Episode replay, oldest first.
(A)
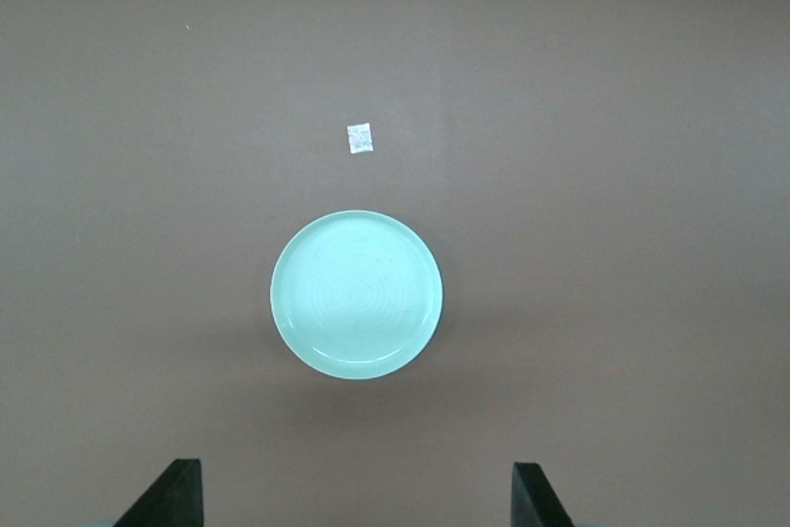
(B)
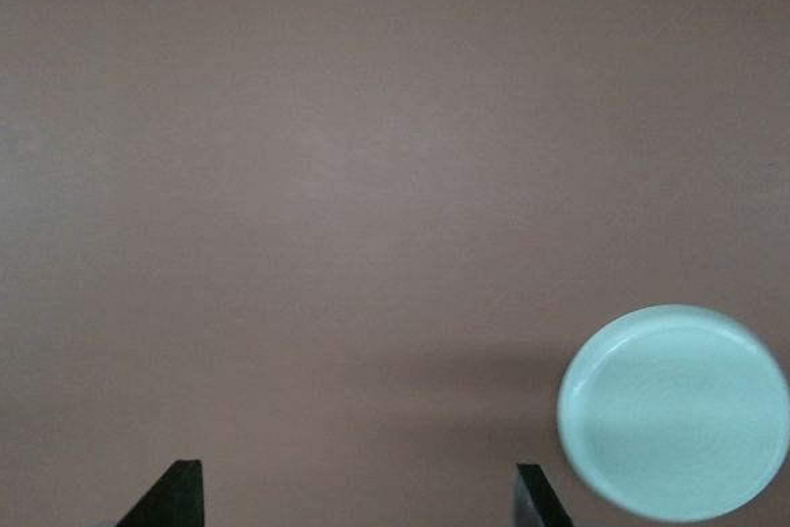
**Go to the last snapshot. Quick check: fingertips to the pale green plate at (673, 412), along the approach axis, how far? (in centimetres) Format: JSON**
{"result_cm": 24.7}

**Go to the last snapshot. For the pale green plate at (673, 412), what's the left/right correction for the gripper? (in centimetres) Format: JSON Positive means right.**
{"right_cm": 23.4}

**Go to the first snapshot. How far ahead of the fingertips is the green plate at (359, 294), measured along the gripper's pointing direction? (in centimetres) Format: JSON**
{"result_cm": 42.2}

